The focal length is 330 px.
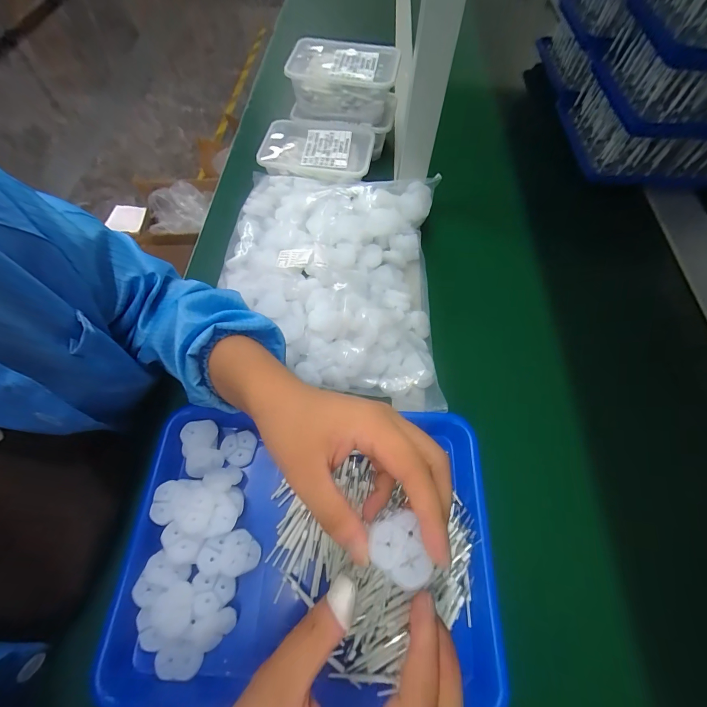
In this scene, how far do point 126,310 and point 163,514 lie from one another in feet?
0.631

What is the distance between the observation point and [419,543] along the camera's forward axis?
7.42 inches

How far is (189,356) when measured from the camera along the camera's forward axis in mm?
278

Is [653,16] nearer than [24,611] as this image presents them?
No

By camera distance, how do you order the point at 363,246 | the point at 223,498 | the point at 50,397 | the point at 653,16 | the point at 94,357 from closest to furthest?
the point at 50,397 → the point at 94,357 → the point at 223,498 → the point at 363,246 → the point at 653,16

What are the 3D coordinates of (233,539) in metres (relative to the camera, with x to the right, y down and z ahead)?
(-0.113, 0.175, 0.312)

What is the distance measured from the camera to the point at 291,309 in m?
0.405

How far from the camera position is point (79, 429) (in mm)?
272

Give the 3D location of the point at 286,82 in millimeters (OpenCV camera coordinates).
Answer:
(-102, -413, 504)

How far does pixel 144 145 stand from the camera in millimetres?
1455

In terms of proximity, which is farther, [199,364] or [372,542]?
[199,364]

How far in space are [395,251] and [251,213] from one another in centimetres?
21.4

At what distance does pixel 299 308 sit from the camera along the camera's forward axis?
1.345 ft

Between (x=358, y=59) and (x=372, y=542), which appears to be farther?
(x=358, y=59)

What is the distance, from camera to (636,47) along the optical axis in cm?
53.2

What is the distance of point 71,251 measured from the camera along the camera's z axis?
242 millimetres

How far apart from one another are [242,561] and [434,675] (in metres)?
0.208

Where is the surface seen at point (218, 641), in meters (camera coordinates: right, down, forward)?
(-0.115, 0.246, 0.282)

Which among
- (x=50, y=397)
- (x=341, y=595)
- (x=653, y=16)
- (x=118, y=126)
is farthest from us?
(x=118, y=126)

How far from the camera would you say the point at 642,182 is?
567 mm

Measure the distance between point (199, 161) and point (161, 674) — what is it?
1.709 meters

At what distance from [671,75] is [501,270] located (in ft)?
1.405

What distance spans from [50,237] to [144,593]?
11.78 inches
